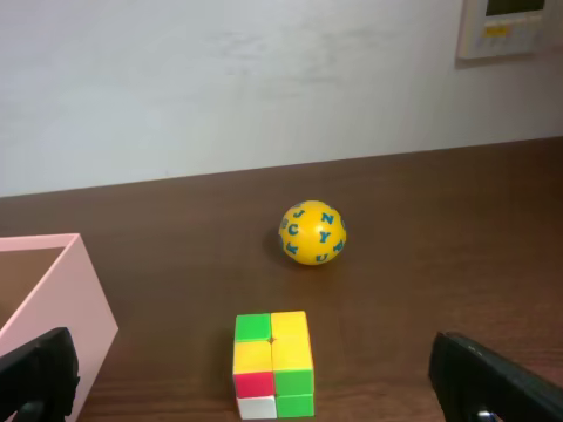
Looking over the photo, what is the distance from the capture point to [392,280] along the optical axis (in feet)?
1.21

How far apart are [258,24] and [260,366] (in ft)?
1.50

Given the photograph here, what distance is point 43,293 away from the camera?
23.1cm

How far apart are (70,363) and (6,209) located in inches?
23.74

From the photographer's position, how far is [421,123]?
62.2 cm

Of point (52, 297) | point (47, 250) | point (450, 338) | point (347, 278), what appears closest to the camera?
point (450, 338)

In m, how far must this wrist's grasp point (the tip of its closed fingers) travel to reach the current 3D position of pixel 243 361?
0.15

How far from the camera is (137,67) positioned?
532mm

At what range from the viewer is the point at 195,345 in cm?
31.4

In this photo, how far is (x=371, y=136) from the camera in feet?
2.05

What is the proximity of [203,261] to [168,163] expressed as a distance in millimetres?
256

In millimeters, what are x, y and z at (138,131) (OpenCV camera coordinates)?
(-221, -123, 577)

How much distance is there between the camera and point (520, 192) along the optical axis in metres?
0.50

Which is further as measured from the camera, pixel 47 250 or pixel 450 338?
pixel 47 250

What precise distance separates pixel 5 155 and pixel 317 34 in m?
0.51

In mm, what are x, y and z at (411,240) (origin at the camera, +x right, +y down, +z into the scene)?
(141, 33, 425)

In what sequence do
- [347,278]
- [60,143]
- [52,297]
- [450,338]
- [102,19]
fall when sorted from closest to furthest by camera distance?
1. [450,338]
2. [52,297]
3. [347,278]
4. [102,19]
5. [60,143]

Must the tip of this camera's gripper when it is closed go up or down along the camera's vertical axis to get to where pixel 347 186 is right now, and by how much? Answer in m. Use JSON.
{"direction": "up", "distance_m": 0.069}

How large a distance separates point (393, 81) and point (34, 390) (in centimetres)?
60.1

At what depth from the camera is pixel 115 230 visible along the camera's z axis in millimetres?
483

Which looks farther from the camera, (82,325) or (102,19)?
(102,19)

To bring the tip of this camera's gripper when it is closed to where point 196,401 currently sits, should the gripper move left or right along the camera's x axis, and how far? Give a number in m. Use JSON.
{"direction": "left", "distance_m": 0.055}

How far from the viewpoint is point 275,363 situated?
233mm

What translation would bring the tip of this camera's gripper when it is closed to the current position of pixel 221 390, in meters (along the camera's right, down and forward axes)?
(-0.038, 0.097, 0.180)

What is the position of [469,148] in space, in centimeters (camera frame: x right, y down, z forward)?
(31.0, -10.4, 64.6)

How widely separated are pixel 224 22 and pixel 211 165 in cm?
21.4

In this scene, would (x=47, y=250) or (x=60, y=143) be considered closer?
(x=47, y=250)
